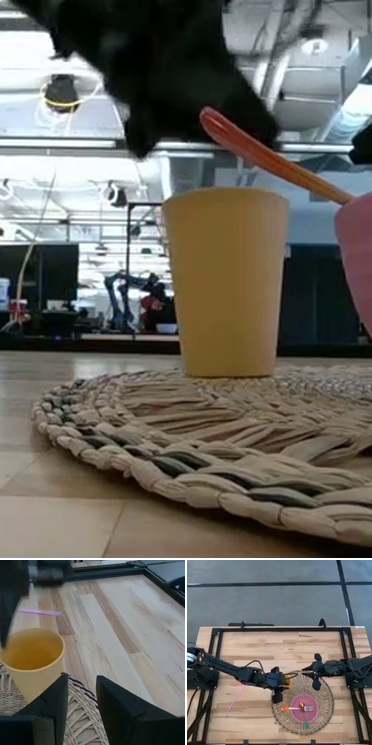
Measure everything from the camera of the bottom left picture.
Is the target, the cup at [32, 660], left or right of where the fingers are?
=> left
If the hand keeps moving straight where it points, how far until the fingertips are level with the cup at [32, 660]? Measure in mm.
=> 133
